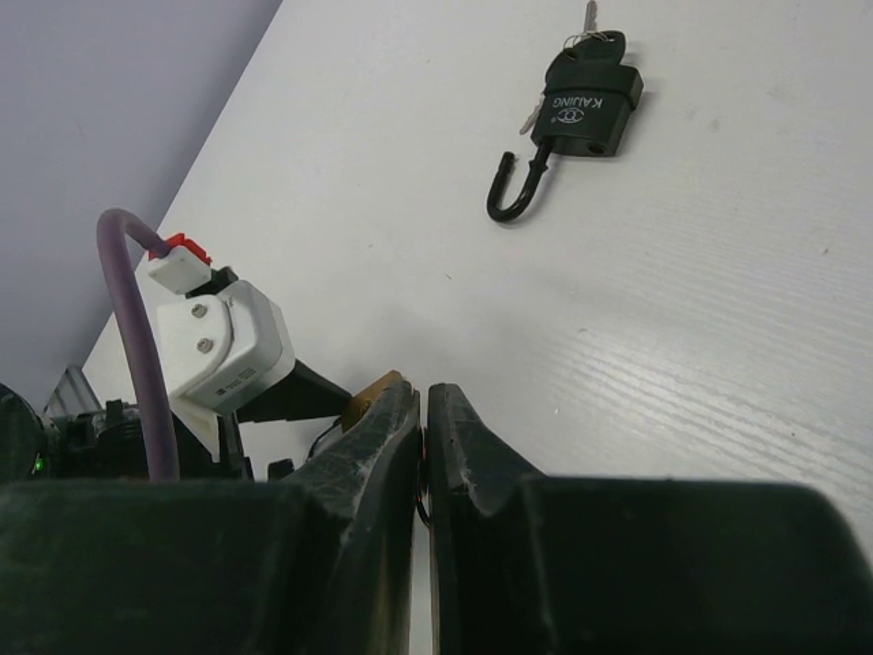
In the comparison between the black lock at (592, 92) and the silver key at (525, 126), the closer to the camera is the black lock.
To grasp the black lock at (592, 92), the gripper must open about 2.3 inches.
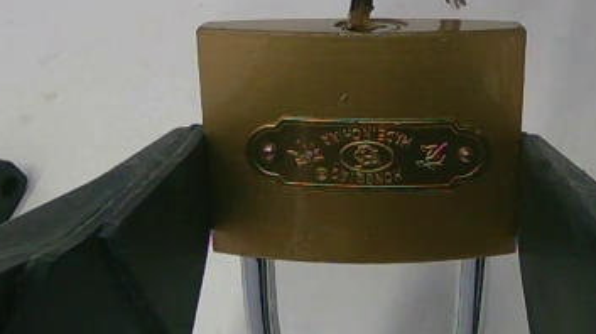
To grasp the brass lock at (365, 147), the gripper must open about 2.5 inches.
